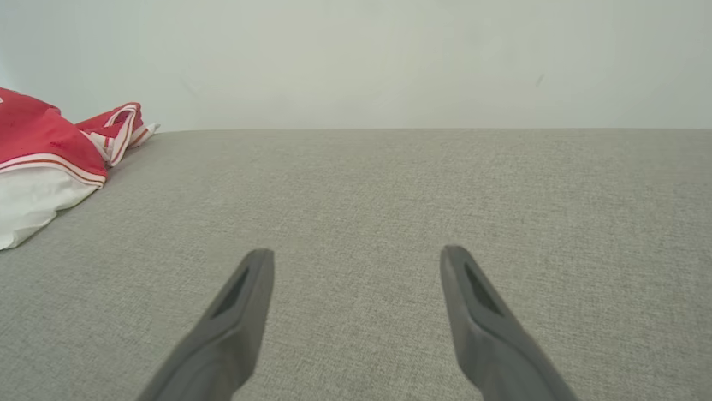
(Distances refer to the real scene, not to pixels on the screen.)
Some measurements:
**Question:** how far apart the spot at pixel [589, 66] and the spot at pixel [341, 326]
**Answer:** Just about 45.1cm.

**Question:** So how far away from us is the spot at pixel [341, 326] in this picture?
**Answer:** Roughly 20.2cm from the viewpoint.

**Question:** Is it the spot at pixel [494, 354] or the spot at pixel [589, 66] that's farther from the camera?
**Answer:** The spot at pixel [589, 66] is deeper.

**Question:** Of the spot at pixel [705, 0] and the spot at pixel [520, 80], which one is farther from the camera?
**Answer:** I'd go with the spot at pixel [520, 80].

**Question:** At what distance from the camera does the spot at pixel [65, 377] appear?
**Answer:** About 22.0cm.

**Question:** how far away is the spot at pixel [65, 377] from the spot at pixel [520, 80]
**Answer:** 53.3cm or so.

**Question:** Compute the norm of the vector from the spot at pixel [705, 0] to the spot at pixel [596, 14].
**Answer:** They're about 10.0cm apart.

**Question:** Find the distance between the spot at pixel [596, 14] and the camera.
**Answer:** I'd estimate 46.2cm.

